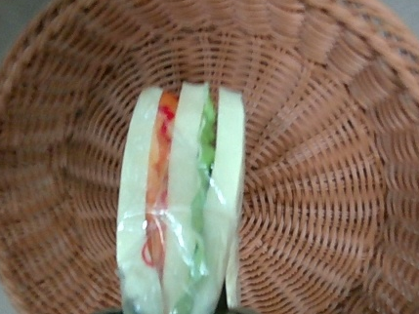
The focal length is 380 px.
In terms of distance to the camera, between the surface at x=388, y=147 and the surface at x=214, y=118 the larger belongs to the surface at x=388, y=147.
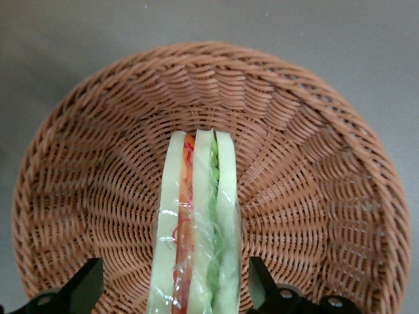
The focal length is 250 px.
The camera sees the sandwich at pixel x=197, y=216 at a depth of 15.1 cm.
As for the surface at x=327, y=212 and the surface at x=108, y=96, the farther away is the surface at x=327, y=212.
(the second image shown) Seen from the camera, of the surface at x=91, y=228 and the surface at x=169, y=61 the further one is the surface at x=91, y=228.
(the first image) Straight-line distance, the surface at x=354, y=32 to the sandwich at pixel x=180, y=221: 12.4 cm.
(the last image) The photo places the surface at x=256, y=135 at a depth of 20.8 cm.
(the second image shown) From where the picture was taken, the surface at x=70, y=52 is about 23.2 cm away.
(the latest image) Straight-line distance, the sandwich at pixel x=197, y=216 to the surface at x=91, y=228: 13.6 cm.
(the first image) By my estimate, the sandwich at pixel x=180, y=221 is 12.2 cm from the camera.
